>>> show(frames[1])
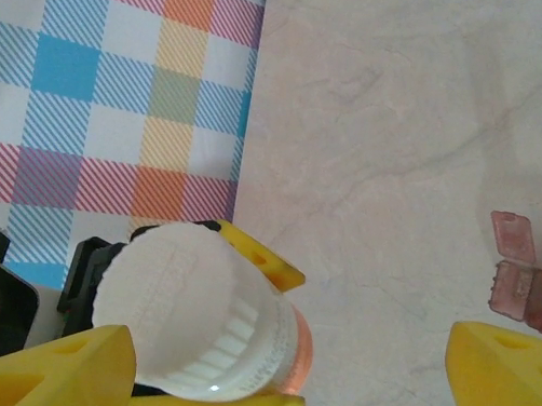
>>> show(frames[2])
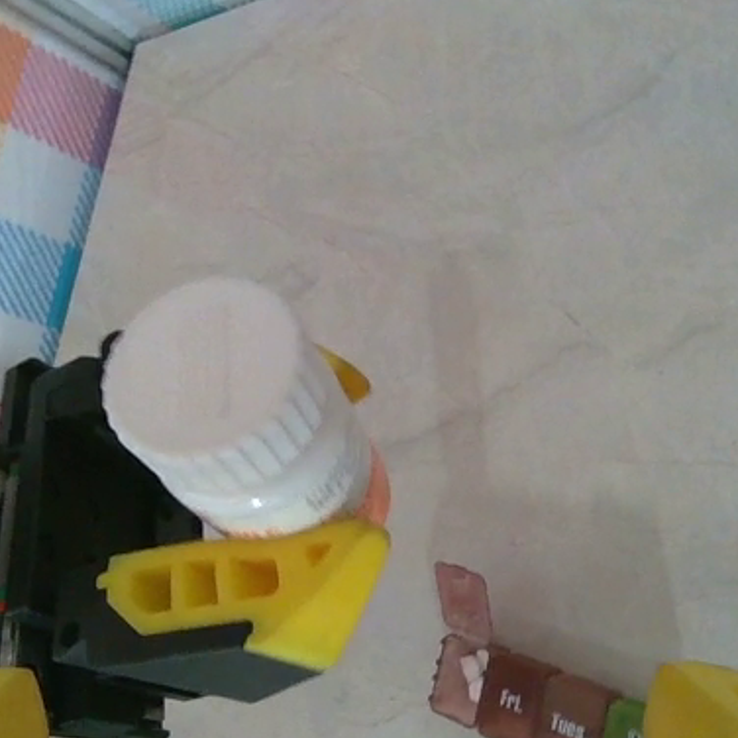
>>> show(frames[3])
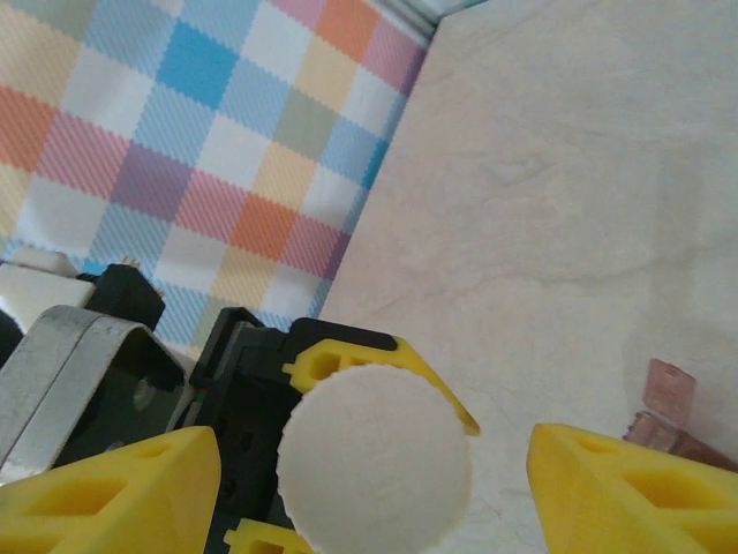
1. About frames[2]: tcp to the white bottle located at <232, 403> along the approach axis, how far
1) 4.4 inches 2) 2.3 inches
2)
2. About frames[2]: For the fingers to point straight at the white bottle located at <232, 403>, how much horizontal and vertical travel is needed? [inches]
left by 0.7 inches, up by 0.5 inches
